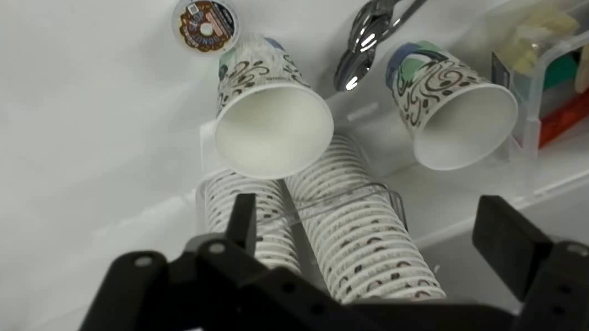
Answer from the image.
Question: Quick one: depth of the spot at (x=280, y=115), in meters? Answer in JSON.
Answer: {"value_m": 0.318}

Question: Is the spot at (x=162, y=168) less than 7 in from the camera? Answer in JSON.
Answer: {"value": false}

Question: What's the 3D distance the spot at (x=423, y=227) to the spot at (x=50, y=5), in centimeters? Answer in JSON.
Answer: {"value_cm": 41.3}

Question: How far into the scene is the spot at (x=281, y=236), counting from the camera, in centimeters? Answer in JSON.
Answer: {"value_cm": 39.9}

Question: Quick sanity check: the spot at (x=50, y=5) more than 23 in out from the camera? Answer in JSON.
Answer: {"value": false}

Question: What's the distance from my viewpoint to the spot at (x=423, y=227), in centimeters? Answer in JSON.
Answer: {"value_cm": 46.4}

